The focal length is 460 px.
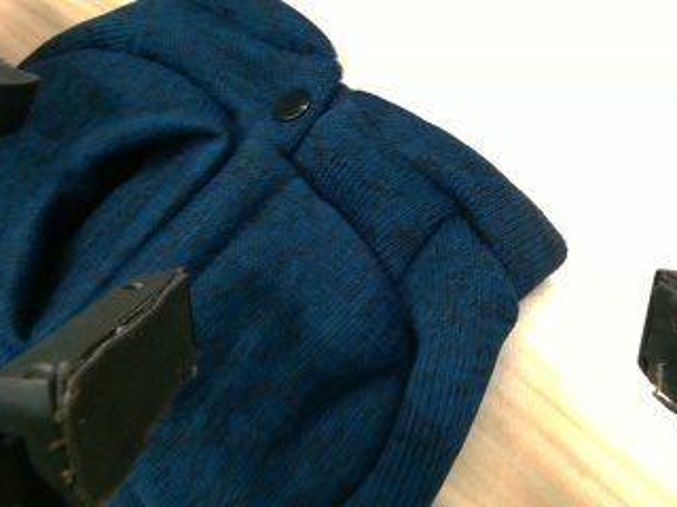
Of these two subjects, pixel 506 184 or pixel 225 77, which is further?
pixel 225 77

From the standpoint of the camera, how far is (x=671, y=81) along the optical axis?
0.466ft

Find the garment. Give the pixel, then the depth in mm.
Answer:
[276,263], 121 mm

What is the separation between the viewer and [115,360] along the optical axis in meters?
0.07

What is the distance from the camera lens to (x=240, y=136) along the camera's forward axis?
139 millimetres

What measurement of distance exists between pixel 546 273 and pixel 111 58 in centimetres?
15.4

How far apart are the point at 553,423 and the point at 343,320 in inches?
2.45

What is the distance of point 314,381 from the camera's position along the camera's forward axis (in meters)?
0.11

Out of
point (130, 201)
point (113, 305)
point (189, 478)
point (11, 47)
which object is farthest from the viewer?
point (11, 47)

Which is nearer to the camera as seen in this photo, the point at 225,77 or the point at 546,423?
the point at 546,423

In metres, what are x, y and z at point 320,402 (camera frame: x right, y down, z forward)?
(-0.004, 0.037, 0.115)

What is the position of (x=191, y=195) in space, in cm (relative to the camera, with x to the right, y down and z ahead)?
(-4.1, -1.6, 13.3)

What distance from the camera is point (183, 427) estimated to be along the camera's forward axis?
0.12 m

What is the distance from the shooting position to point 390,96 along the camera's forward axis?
0.524ft

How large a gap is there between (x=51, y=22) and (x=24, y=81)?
11.5 cm

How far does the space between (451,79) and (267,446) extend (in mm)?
130

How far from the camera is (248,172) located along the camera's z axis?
0.13 meters

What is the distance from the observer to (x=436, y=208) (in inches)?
4.76
